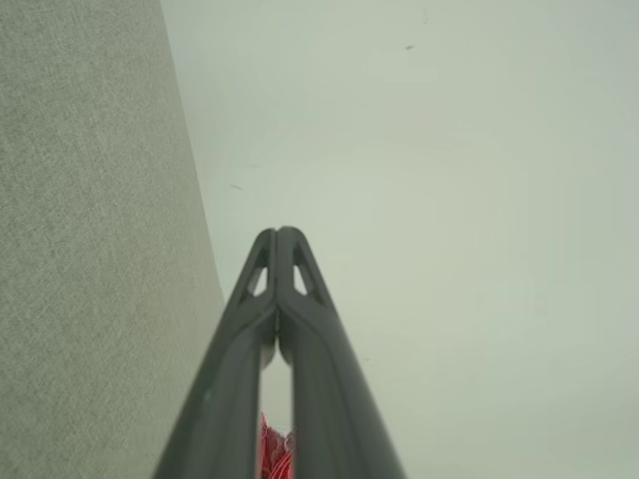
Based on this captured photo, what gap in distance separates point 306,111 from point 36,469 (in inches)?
17.65

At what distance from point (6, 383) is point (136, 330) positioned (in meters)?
0.120

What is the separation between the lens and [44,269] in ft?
0.583

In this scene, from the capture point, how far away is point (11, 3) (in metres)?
0.155

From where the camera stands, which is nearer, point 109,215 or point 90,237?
point 90,237

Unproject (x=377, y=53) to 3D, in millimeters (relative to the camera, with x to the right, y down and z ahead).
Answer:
(69, -218, 489)

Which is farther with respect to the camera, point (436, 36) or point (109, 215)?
point (436, 36)

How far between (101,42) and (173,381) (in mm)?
268

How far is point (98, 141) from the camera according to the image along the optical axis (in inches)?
9.10

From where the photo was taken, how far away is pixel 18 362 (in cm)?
16.3

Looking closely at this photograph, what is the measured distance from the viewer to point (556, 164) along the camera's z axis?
55.1cm

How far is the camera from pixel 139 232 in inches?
11.34

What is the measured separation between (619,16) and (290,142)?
38.9 cm

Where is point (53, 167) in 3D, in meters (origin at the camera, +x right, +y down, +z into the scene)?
(-0.127, -0.035, 0.185)

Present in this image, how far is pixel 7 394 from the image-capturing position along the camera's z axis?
0.515 feet

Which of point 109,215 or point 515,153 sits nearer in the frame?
point 109,215

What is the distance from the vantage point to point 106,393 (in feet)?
0.769

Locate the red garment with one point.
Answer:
[275,474]
